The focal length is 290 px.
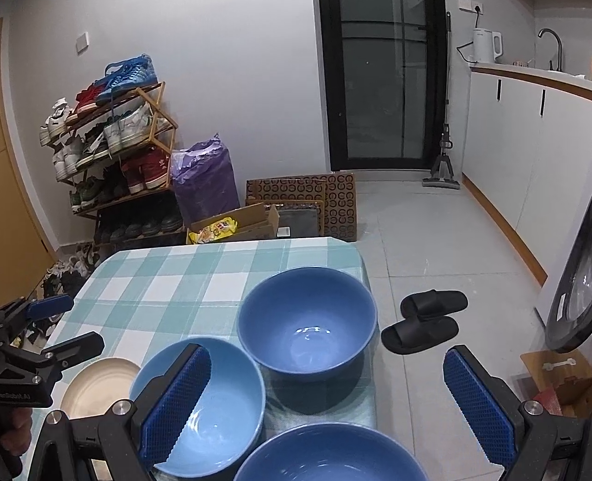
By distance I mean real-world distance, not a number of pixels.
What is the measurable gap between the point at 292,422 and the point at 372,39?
6.212ft

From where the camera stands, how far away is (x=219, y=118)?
114.5 centimetres

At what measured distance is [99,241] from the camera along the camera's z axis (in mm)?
1269

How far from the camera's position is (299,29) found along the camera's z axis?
0.91 meters

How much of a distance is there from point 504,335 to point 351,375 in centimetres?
81.5

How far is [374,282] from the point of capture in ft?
3.61

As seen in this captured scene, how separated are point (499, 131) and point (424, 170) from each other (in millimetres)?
687

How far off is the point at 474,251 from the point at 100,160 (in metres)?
1.76

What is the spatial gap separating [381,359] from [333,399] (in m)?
0.57

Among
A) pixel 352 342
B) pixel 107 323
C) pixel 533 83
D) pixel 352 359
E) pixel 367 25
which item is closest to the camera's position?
pixel 352 359

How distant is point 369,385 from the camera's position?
31.9 centimetres

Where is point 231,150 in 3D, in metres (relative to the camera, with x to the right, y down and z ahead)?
(-0.300, -0.411, 1.230)

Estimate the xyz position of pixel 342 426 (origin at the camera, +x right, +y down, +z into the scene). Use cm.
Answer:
(3.8, 16.3, 20.9)

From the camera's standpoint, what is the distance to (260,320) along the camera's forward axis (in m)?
0.37

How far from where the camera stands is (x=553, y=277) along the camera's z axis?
0.69 metres

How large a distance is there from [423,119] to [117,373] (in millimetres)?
1995

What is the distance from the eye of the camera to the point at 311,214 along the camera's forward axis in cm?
121.6

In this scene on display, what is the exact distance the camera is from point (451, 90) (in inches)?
57.30

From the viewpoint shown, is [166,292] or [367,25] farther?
[367,25]

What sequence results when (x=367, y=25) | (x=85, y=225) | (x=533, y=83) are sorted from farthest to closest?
(x=85, y=225), (x=367, y=25), (x=533, y=83)

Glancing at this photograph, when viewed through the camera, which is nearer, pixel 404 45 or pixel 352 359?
pixel 352 359

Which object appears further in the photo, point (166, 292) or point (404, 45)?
point (404, 45)

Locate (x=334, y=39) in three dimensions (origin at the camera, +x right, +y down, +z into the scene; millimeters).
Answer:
(193, -1245, 1416)
